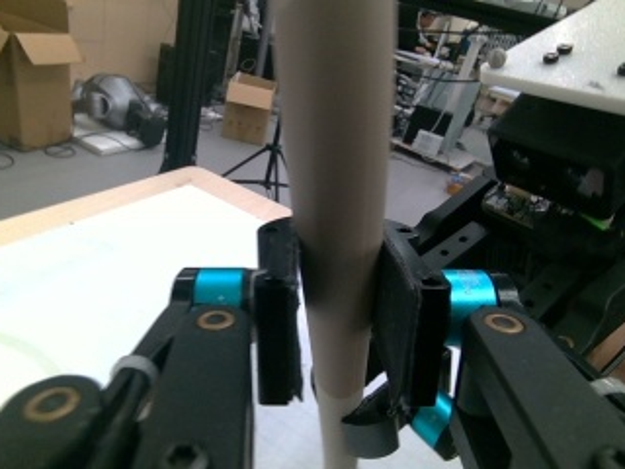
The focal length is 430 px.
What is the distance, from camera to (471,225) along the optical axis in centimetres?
16.5

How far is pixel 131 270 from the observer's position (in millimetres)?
424

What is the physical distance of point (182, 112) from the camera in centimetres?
131.1

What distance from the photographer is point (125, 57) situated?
2.732m

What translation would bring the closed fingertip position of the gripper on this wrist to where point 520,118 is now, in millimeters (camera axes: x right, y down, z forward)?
(61, -44, 23)

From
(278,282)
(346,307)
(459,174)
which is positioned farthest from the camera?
(459,174)

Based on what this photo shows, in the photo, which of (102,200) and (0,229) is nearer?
(0,229)

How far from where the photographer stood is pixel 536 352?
0.213ft

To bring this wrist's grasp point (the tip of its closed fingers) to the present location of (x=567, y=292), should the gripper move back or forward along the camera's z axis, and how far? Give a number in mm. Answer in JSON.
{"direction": "forward", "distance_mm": 22}

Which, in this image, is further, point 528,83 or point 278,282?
point 528,83

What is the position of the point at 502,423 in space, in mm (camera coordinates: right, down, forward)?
(26, 26, 60)

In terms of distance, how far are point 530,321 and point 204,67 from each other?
1.383m

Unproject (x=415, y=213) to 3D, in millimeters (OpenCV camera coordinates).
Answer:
(581, -118, 2451)

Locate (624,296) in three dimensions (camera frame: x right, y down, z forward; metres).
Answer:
(0.095, 0.019, 0.133)

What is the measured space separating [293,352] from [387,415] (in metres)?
0.047

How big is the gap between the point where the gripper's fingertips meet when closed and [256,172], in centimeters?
211.4

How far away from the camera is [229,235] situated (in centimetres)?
53.2

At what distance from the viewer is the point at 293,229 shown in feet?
0.294

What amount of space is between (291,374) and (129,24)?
10.347ft

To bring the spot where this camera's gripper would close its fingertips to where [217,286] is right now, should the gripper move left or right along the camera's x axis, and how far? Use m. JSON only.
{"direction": "left", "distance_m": 0.023}

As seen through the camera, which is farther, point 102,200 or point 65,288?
point 102,200

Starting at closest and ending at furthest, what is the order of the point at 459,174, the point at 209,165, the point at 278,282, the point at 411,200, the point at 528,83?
the point at 278,282 < the point at 528,83 < the point at 209,165 < the point at 411,200 < the point at 459,174

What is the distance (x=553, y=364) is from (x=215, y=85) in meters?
3.506

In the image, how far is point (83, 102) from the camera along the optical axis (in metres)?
2.212

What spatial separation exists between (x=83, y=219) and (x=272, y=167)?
141.1 cm

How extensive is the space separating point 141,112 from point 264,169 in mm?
733

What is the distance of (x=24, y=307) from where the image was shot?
34.6 cm
